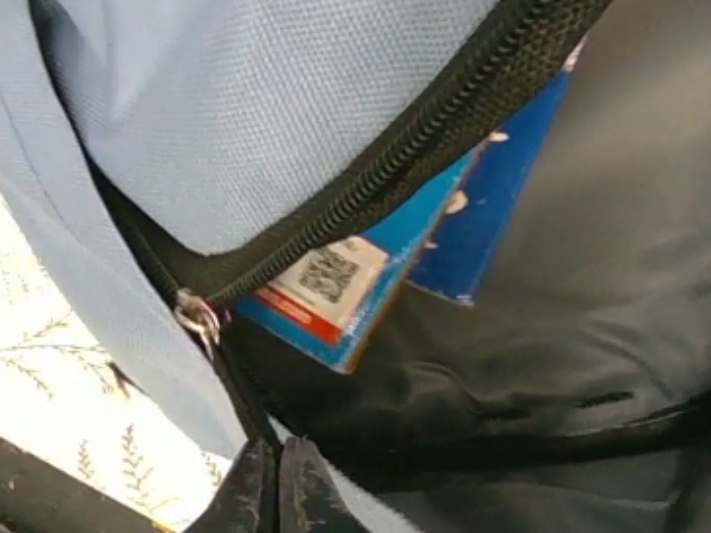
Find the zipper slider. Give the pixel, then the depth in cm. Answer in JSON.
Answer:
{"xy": [190, 314], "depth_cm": 17.7}

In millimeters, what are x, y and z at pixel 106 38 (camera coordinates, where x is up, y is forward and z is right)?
(46, 172, -50)

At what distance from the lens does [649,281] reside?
0.955 ft

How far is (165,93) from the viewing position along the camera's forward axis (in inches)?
6.52

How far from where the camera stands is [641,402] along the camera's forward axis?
28.7cm

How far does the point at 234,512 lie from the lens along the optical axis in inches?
4.10

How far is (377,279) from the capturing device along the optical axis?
0.194m

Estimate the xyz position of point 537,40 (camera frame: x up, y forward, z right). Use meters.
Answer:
(0.036, 0.142, 0.029)

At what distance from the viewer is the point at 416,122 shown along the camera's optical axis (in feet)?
0.485

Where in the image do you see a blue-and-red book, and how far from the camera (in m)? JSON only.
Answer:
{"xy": [388, 259], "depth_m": 0.193}

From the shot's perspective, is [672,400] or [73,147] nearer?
[73,147]

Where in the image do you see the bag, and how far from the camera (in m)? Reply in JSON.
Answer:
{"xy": [230, 36], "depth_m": 0.154}

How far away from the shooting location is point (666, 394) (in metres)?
0.286

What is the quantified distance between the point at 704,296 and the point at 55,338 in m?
0.233

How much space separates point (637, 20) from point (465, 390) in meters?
0.132

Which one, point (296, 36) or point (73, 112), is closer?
point (296, 36)

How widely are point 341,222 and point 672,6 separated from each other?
0.588 feet

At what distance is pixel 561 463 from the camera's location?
288mm

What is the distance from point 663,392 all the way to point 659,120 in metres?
0.089

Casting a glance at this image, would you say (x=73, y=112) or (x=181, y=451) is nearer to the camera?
(x=73, y=112)
